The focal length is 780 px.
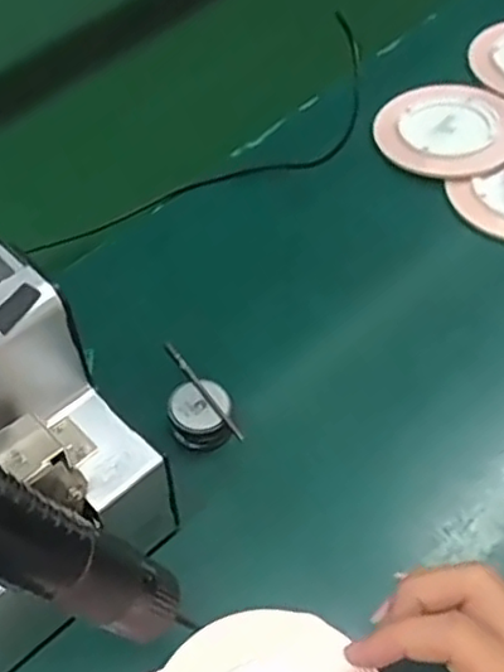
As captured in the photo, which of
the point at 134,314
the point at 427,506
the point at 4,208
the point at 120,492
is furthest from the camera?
the point at 4,208

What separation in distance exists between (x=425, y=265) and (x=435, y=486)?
0.14 meters

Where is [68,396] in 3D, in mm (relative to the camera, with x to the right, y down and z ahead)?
(-87, 29, 363)

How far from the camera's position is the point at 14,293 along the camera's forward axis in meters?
0.32

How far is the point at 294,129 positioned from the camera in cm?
59.7

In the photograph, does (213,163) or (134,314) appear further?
(213,163)

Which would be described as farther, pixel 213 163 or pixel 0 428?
pixel 213 163

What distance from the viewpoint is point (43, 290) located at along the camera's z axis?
1.048ft

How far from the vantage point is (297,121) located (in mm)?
601

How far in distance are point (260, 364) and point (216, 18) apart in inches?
12.10

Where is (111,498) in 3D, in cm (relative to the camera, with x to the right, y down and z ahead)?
(-6.2, 7.2, 33.4)

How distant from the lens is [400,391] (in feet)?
1.54

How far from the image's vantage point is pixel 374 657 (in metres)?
0.29

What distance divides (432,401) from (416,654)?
7.89 inches

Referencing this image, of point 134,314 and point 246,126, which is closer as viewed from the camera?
point 134,314

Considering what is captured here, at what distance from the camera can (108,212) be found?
572 millimetres

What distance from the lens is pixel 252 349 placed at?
49.3 centimetres

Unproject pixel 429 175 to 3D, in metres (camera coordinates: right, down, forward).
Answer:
(0.119, -0.107, 0.556)

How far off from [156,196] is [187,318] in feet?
0.39

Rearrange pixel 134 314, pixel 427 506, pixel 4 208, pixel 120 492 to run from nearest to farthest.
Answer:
1. pixel 120 492
2. pixel 427 506
3. pixel 134 314
4. pixel 4 208

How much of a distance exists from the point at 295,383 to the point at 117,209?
19.7cm

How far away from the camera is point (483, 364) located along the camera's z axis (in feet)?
1.55

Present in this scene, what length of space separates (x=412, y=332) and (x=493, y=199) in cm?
12.2
